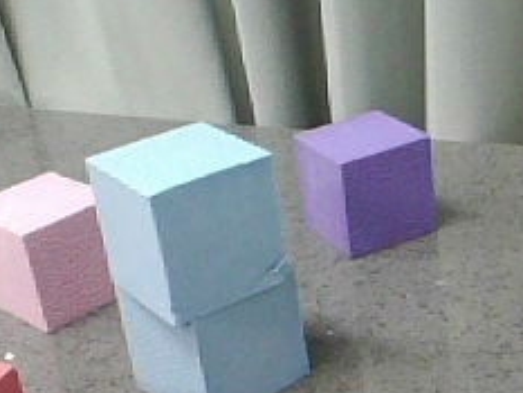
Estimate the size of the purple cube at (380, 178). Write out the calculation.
Real span: about 7.8 cm
Endpoints: (304, 202), (431, 163)
Apparent span = sqrt((431 - 304)^2 + (202 - 163)^2) = 133 px
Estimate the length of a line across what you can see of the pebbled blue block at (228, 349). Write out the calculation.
Real span: about 8.2 cm
Endpoints: (133, 364), (303, 339)
Apparent span = sqrt((303 - 133)^2 + (364 - 339)^2) = 172 px
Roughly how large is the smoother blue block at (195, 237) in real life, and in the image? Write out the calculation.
Real span: about 8.3 cm
Endpoints: (172, 130), (211, 308)
Apparent span = sqrt((211 - 172)^2 + (308 - 130)^2) = 182 px
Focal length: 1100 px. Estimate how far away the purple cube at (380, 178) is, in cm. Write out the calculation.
Depth = focal length * real span / apparent span = 1100 * 7.8 / 133 = 64.5 cm
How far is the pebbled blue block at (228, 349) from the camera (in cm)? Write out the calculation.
Depth = focal length * real span / apparent span = 1100 * 8.2 / 172 = 52.4 cm
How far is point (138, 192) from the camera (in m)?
0.444
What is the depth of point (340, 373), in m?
0.534
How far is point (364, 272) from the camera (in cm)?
62.0
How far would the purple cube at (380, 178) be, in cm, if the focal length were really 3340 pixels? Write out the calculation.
Depth = focal length * real span / apparent span = 3340 * 7.8 / 133 = 195.9 cm
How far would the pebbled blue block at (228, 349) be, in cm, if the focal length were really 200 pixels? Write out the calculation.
Depth = focal length * real span / apparent span = 200 * 8.2 / 172 = 9.5 cm
